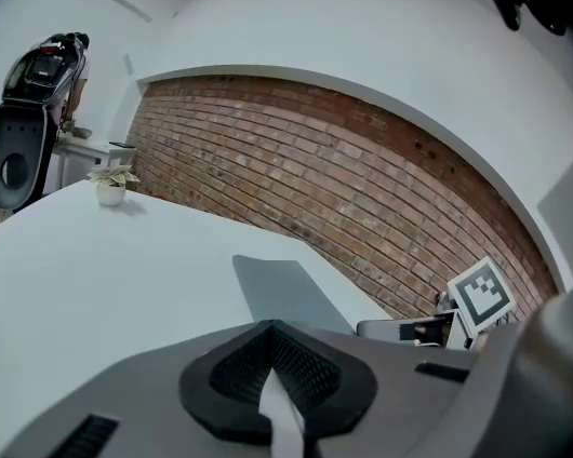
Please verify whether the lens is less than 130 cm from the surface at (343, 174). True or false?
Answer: true
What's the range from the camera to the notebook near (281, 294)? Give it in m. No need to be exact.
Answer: The depth is 0.27 m.
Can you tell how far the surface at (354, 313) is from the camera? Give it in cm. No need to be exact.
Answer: It's about 33 cm away.
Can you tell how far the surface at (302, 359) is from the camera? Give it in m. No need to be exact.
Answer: About 0.07 m from the camera.
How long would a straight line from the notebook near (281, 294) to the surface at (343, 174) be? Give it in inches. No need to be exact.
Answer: Looks like 23 in.
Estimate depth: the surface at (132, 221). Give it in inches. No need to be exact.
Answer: Looks like 9 in.
